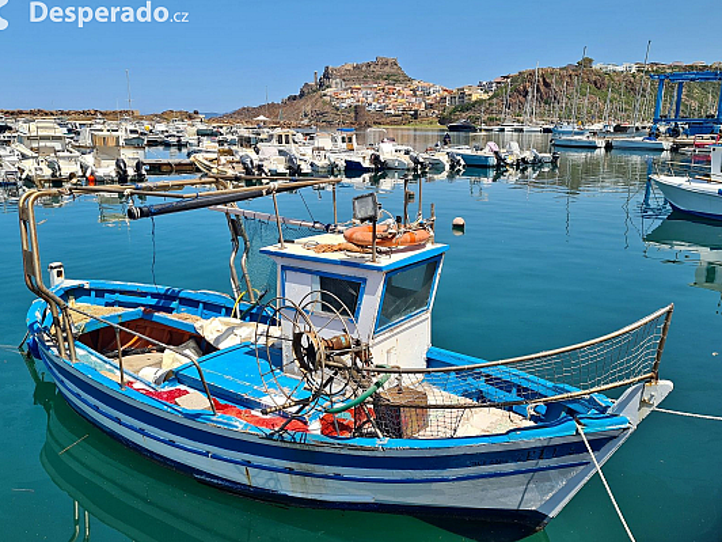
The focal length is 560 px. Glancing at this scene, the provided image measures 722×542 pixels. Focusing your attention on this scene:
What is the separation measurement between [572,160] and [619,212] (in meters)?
31.6

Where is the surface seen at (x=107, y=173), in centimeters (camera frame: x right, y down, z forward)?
(-1868, -721, 4175)

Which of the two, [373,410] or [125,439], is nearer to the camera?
[373,410]

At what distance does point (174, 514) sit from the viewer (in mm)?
7475

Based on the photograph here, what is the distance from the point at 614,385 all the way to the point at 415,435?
2426mm

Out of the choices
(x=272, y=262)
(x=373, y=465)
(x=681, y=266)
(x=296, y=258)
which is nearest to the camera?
(x=373, y=465)

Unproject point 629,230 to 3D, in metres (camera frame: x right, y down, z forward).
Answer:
(11.91, -1.81, 24.86)

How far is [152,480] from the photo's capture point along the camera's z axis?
8.13 metres

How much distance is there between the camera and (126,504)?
7.73 metres

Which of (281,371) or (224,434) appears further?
(281,371)

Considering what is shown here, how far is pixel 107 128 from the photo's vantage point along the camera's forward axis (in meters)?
68.5

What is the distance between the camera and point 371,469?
6458mm

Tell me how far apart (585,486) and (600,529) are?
79 cm

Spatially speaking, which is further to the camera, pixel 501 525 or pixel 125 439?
pixel 125 439

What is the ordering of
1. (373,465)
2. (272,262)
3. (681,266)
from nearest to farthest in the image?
(373,465), (272,262), (681,266)

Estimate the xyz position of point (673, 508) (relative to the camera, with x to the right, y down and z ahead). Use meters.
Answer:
(4.04, 3.07, 7.25)

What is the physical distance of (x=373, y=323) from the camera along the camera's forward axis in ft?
23.8

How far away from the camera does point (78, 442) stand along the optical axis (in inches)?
360

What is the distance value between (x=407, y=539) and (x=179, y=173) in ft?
150

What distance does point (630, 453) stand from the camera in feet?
28.0

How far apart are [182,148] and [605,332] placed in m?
66.2

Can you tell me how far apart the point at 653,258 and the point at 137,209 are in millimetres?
18254

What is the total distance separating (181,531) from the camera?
7197mm
